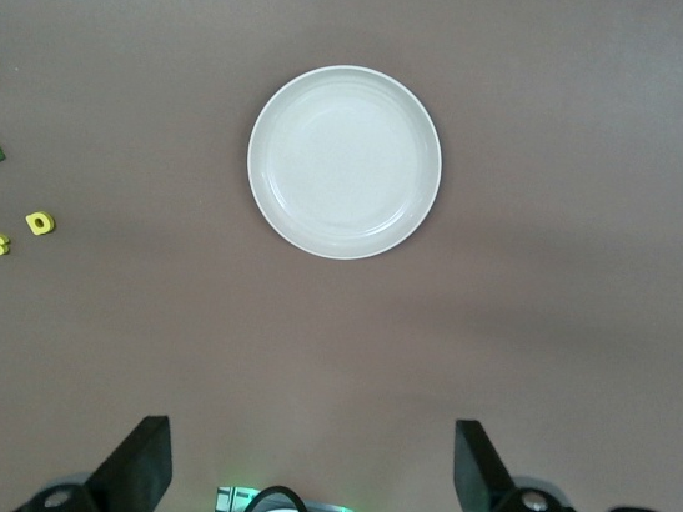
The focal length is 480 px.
<question>What's the camera depth reading for pixel (400, 369)?</question>
<answer>That's 601 millimeters.</answer>
<question>depth check: pixel (280, 271) vs pixel (247, 18), which is farther</question>
<answer>Pixel (280, 271), it's more distant.</answer>
<question>1000 millimeters: is pixel (224, 302) farther than that from the camera? (Y/N)</question>
<answer>N</answer>
<question>800 millimeters — is pixel (613, 170) closer than that to the camera? (Y/N)</question>
<answer>Y</answer>
